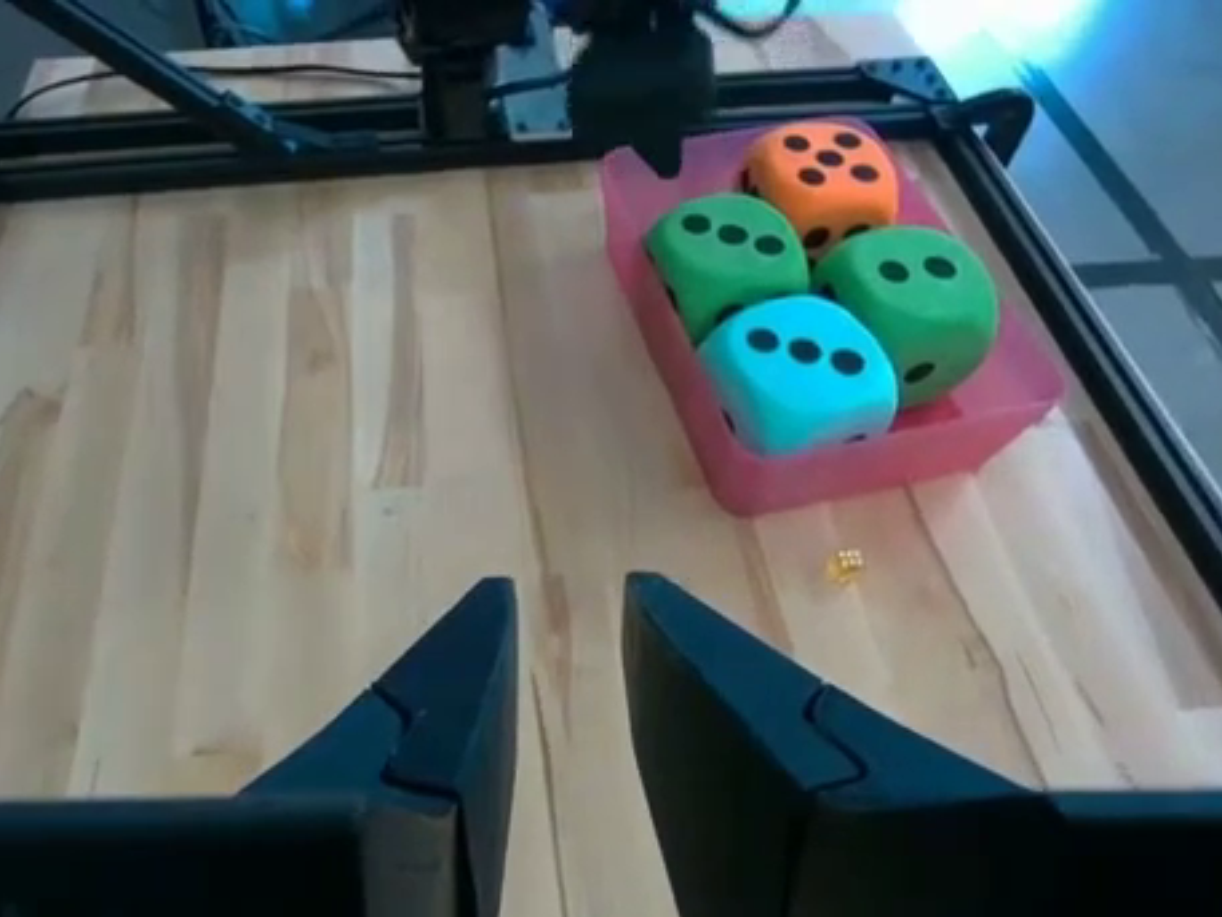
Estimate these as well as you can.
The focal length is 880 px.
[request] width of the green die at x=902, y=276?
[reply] approximately 0.098 m
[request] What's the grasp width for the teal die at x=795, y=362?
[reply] approximately 0.085 m
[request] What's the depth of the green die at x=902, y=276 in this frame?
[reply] approximately 0.474 m
